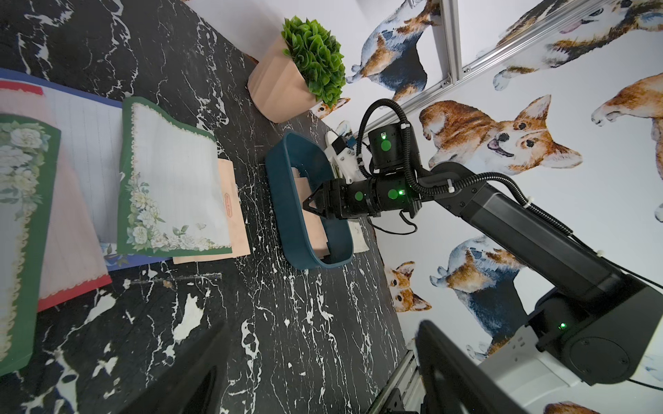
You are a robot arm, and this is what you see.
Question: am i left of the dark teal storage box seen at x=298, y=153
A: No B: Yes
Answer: A

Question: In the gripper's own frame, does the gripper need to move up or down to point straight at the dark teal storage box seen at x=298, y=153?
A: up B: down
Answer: B

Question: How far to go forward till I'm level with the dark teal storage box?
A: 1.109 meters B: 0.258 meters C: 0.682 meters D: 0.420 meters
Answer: D

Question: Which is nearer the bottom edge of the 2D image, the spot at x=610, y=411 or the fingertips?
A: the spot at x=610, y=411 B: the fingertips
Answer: A

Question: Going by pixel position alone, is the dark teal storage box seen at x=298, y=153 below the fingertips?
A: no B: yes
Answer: A

